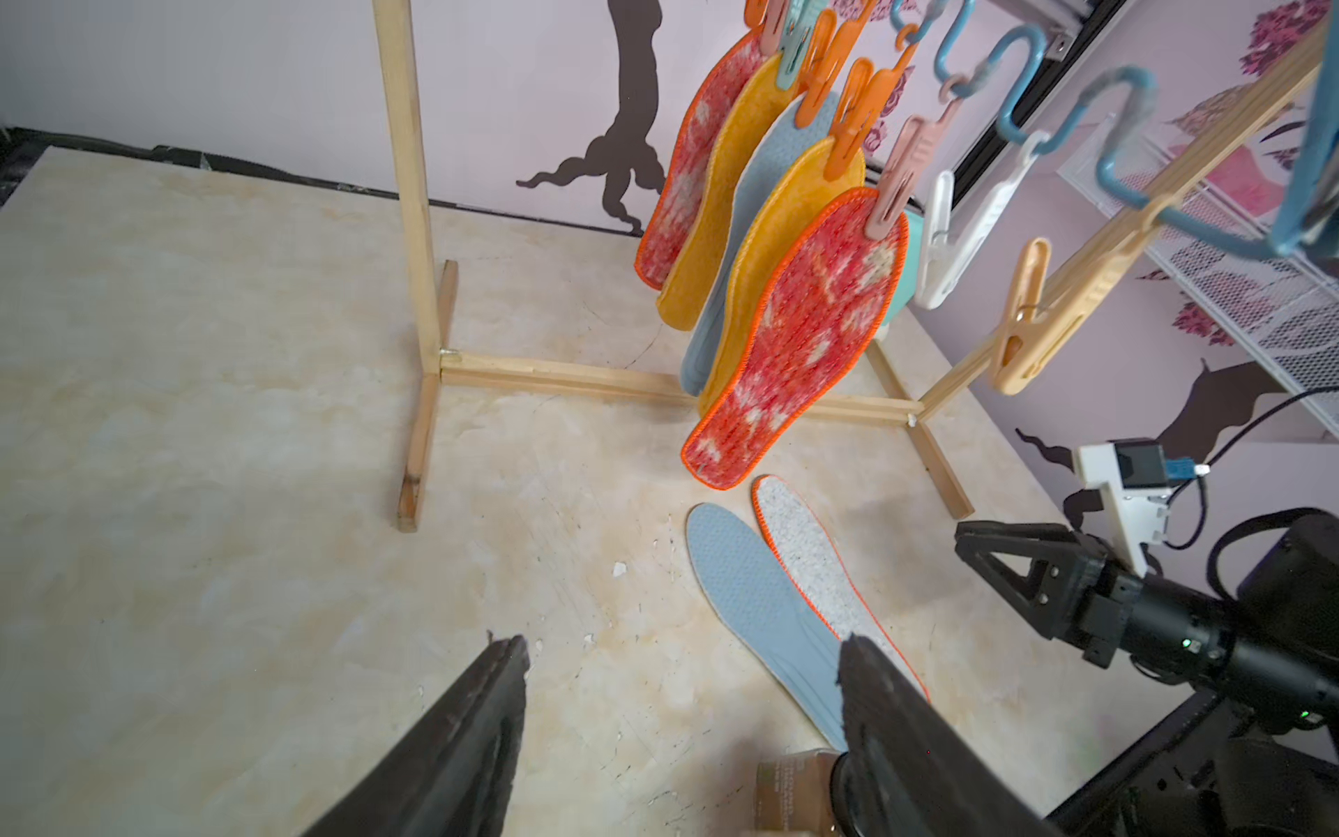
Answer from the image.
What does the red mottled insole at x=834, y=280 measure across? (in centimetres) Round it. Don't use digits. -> seven centimetres
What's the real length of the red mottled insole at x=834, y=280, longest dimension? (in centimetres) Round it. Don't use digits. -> twenty centimetres
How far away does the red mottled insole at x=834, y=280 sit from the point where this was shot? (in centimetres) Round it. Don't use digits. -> twenty-eight centimetres
